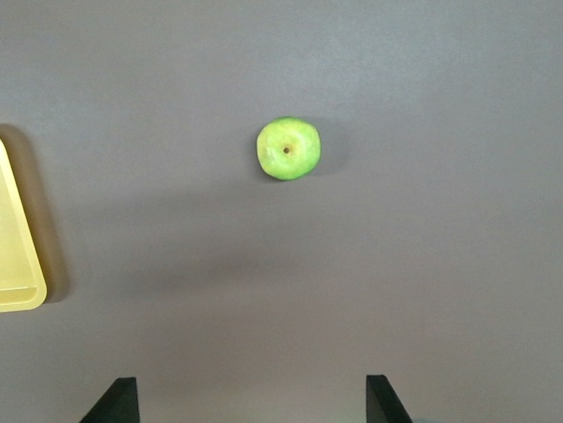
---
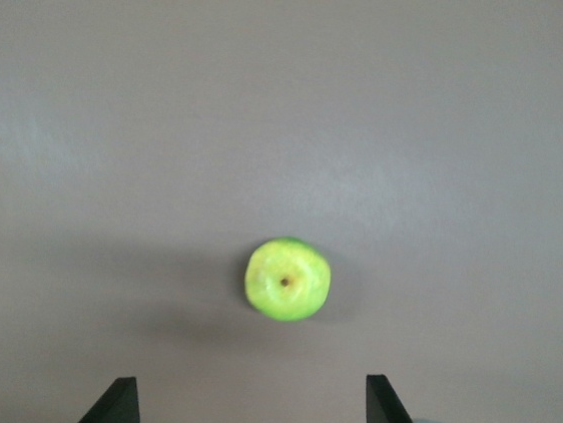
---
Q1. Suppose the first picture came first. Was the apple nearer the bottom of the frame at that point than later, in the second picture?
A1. no

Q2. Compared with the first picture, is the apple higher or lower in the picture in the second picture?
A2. lower

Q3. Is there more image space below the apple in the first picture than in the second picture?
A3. yes

